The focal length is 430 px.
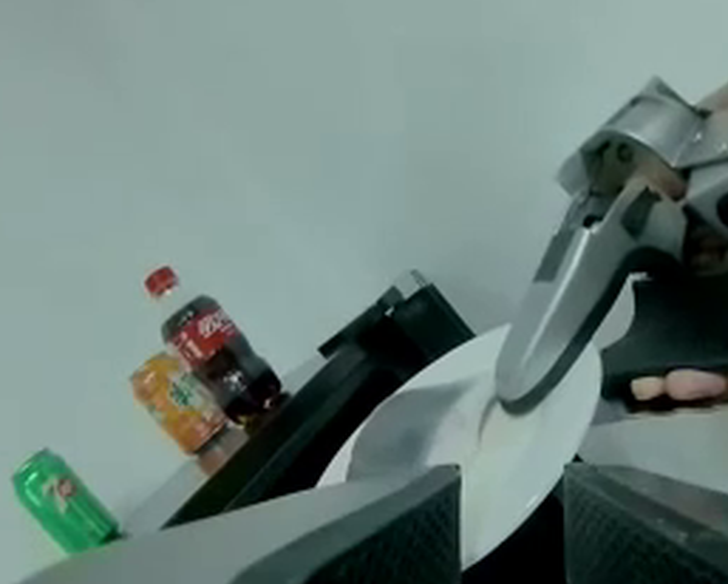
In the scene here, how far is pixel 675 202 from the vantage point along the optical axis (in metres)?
0.139

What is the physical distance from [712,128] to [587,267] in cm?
7.2

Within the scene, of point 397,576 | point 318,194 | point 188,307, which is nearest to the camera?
point 397,576

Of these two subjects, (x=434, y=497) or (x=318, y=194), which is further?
(x=318, y=194)

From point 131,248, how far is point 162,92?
1.171ft

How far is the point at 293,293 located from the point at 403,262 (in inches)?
9.98

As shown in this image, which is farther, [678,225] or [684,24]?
[684,24]

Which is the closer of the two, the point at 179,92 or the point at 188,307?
the point at 188,307

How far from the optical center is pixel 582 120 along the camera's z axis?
0.559m

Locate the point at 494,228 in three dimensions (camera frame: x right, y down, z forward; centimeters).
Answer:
(21.3, -10.7, 68.4)

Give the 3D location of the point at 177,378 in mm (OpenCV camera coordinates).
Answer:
(-215, 97, 499)

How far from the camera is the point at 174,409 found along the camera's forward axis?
0.487m

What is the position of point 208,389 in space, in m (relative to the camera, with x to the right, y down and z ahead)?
(-0.146, 0.089, 0.407)

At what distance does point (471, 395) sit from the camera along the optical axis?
0.599 ft

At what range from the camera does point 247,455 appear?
0.980 ft

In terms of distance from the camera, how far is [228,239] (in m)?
0.896

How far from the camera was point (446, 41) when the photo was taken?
0.608m

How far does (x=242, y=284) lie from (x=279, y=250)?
0.098m

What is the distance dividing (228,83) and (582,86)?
0.649 meters

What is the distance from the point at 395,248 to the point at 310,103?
30.0 centimetres

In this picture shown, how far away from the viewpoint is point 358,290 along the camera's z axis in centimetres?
84.6

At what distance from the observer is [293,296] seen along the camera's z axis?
0.903 meters

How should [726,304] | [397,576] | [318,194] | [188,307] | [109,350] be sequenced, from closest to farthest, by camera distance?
[397,576] < [726,304] < [188,307] < [109,350] < [318,194]
